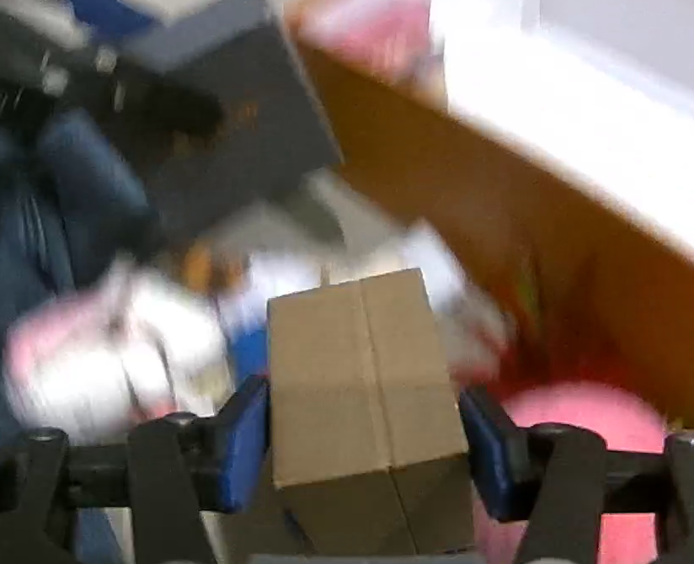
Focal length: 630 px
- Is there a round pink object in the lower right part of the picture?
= Yes, there is.
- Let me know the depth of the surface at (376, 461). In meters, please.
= 0.106
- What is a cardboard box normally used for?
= Storing or shipping items.
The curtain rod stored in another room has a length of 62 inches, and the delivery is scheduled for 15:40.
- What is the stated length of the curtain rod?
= The stated length of the curtain rod is 62 inches.
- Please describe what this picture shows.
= A gripper with dark jaws and blue pads holds a brown cardboard box above a blurred assortment of items, including a dark box and a round pink object.
